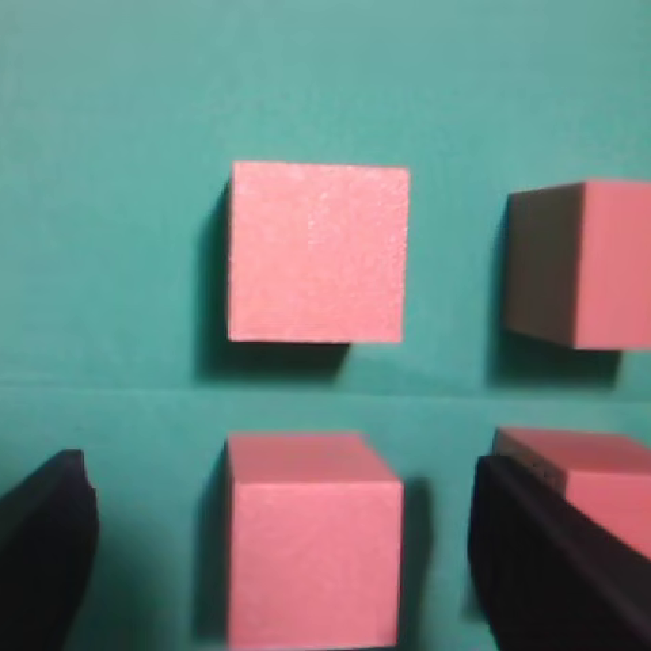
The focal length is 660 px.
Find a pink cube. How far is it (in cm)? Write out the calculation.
Location: (318, 502)
Edges: (231, 541), (401, 542)
Size in the image = √((401 − 231)² + (542 − 541)²) = 170 px
True size ≈ 2.9 cm
Distance = focal length × true size / size in the image = 660 × 2.9 / 170 = 11.3 cm
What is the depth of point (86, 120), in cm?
13.4
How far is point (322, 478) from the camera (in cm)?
11.6
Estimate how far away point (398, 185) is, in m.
0.11
